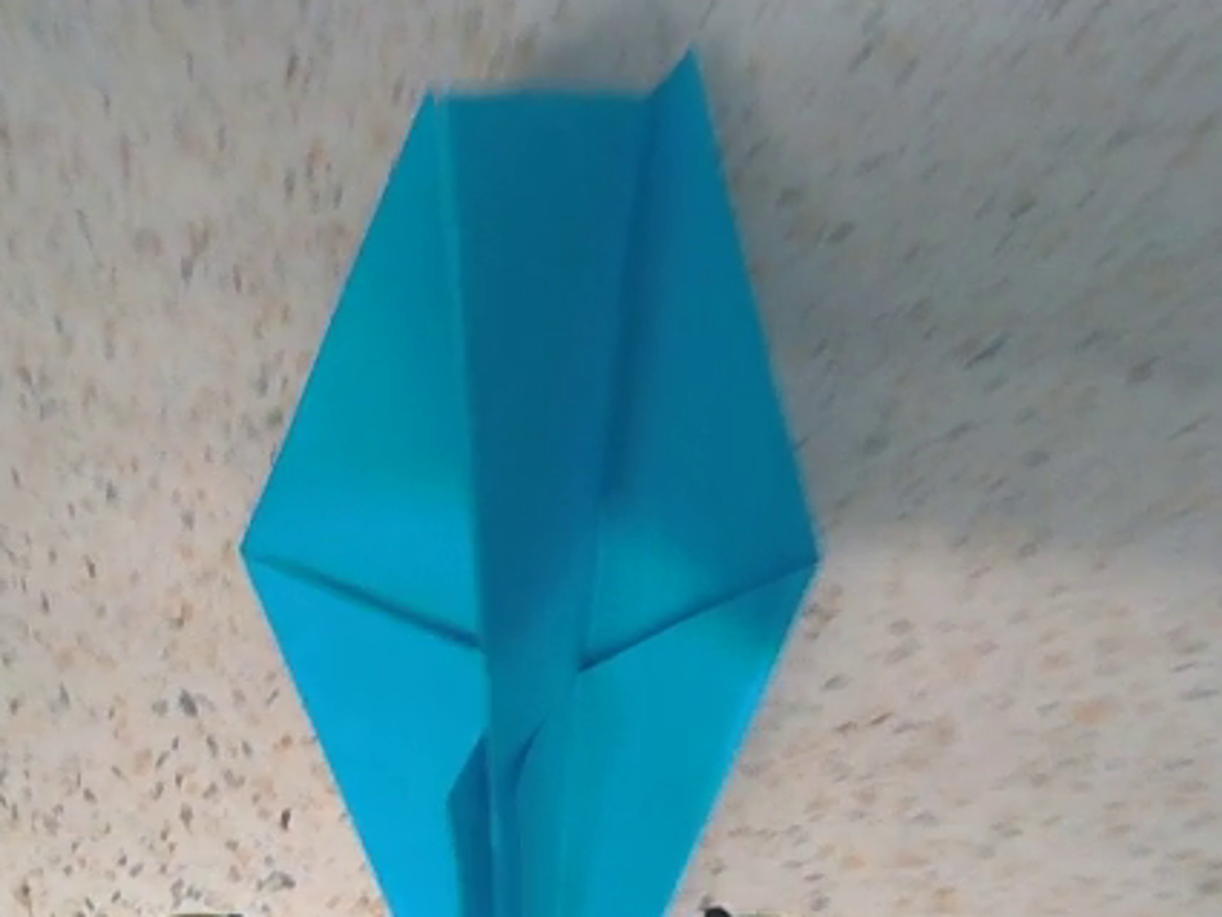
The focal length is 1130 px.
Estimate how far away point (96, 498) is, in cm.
22.6
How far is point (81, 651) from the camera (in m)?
0.225
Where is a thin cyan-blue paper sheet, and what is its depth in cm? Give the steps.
Pixel: (619, 556)
Endpoints: (265, 493), (761, 692)
Size in pixels = √((761 − 265)² + (692 − 493)²) = 534 px
Physical size ≈ 9.8 cm
Distance = focal length × physical size ÷ size in pixels = 1130 × 9.8 ÷ 534 = 20.7 cm
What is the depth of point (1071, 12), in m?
0.199
